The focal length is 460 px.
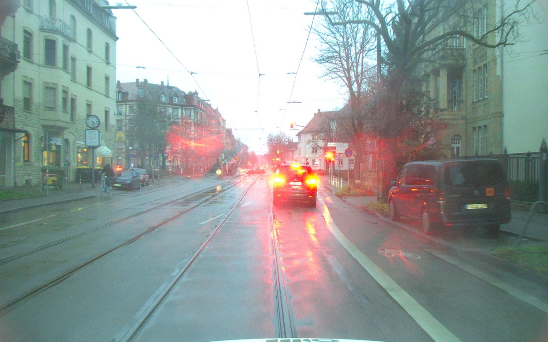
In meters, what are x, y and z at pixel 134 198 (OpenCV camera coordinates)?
(-7.60, 1.53, 24.35)

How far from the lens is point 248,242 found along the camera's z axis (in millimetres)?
9782

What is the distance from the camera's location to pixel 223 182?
6091cm

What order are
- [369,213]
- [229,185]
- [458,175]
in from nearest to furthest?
1. [458,175]
2. [369,213]
3. [229,185]

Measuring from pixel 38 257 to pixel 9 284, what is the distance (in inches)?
70.7

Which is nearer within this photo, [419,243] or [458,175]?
[419,243]

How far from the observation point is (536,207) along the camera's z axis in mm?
8735

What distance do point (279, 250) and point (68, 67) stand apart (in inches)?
1331

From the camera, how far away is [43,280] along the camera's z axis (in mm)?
6381

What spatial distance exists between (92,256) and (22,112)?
28474 mm

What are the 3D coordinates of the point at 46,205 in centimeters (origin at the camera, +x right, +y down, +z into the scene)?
(-1017, 158, 2025)

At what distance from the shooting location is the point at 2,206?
59.7 feet

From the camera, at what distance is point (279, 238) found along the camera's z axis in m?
10.4

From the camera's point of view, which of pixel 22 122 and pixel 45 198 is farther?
pixel 22 122

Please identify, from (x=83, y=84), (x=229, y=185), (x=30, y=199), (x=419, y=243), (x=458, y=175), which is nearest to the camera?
(x=419, y=243)

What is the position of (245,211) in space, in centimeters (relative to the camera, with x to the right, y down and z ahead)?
(-116, 149, 1642)

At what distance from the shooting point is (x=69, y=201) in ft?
74.8

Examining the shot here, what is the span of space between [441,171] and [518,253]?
348 centimetres

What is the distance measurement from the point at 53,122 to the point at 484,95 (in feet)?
103

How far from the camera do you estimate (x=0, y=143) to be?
27.9 m

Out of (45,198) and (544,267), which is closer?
(544,267)

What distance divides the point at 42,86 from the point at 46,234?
27.4 meters

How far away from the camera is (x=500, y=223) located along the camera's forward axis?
11.3m
